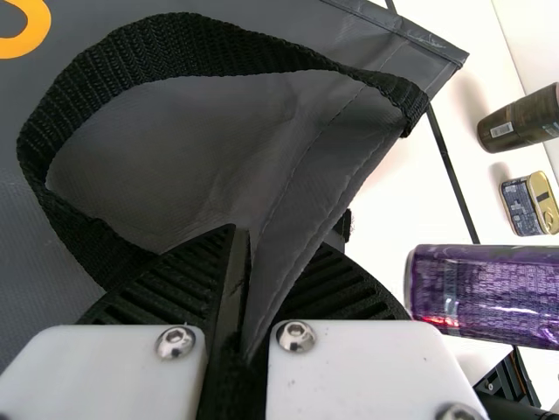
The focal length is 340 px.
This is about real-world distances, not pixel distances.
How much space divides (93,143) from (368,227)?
29.8 centimetres

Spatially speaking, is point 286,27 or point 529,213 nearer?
point 286,27

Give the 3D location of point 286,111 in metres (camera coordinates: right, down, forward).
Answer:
(0.005, -0.069, 0.253)

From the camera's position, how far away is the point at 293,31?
0.910ft

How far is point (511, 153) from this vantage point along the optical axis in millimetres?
594

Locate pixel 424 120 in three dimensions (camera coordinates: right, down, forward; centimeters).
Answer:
(21.1, -12.2, 49.4)

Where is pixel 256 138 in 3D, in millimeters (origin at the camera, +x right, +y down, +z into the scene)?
(-17, -48, 249)

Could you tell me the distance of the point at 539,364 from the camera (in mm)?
523

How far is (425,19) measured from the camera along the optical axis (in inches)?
21.40

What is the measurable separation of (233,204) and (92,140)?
3.95 inches

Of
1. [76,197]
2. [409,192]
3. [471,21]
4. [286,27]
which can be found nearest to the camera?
[76,197]

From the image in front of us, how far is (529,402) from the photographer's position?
0.497 metres

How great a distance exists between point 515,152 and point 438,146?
8.35 inches

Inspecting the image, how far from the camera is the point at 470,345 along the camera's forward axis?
1.504 ft

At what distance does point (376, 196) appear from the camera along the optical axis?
16.45 inches

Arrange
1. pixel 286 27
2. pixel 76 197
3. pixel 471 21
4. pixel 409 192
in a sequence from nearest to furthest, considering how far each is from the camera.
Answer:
pixel 76 197 → pixel 286 27 → pixel 409 192 → pixel 471 21

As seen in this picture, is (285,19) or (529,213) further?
(529,213)

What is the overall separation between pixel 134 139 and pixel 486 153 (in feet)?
1.793

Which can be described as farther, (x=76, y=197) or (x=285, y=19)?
(x=285, y=19)

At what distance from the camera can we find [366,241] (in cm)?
39.8

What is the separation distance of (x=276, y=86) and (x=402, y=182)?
257 mm

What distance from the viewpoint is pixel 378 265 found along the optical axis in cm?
40.0
